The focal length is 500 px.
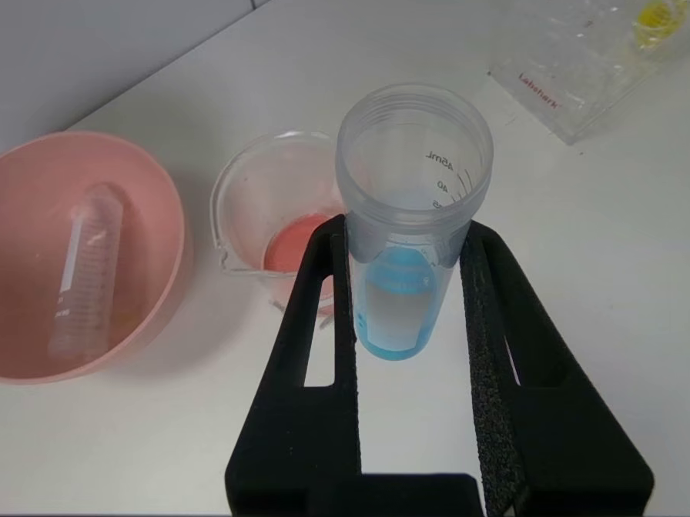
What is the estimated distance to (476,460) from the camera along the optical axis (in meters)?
0.30

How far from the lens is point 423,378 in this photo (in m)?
0.32

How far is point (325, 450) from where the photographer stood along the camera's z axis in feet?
0.23

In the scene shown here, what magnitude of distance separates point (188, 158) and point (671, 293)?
358mm

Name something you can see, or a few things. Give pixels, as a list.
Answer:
- clear beaker (274,201)
- empty clear tube (86,271)

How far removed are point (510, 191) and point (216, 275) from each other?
0.22 metres

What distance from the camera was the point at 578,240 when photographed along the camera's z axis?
1.120 ft

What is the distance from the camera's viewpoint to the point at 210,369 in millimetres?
332

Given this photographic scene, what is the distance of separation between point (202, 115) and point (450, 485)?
1.245ft

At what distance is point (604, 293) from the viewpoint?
0.33 metres

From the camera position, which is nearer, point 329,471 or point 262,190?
point 329,471

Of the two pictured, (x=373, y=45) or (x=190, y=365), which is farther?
(x=373, y=45)

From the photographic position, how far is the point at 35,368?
28.4 centimetres

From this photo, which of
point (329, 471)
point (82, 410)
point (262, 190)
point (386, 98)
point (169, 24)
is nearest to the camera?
point (329, 471)

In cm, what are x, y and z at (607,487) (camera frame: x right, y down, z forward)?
(3.4, 3.0, 6.3)

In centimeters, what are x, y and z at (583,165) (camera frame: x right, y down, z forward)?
(17.6, -6.9, 35.9)

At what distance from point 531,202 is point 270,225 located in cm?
18.7

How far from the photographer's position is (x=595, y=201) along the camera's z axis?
0.35 m
